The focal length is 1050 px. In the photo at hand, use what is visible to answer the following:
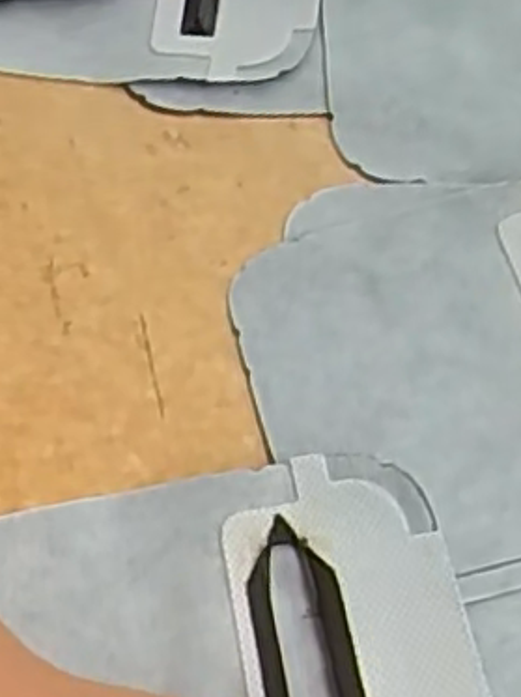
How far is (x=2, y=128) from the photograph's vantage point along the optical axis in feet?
1.02

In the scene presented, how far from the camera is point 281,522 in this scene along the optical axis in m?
0.26

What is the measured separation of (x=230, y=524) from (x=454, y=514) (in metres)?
0.05

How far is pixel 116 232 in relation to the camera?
0.30m

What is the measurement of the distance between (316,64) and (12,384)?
0.14 meters

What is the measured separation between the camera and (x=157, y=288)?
288 mm

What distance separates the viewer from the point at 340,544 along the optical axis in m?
0.25

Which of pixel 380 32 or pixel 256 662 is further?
pixel 380 32

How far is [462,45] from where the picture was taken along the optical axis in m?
0.32

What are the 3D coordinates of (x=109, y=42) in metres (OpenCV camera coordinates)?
(-0.047, -0.096, 0.323)

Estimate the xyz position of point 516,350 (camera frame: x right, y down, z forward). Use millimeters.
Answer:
(67, 0, 283)

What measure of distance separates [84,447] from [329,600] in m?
0.07

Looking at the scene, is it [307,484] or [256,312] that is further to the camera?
[256,312]

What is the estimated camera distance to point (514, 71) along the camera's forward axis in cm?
32.0

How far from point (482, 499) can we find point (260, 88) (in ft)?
0.46

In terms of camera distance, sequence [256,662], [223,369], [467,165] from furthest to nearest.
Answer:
[467,165] > [223,369] > [256,662]

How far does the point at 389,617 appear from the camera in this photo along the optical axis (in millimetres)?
246

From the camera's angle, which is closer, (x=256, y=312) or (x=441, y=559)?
(x=441, y=559)

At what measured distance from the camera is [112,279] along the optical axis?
0.29 meters

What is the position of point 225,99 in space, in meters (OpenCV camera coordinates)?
(-0.011, -0.076, 0.317)

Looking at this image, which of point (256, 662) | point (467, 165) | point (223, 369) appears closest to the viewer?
point (256, 662)

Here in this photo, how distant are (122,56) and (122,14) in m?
0.02

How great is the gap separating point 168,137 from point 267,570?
0.13 m
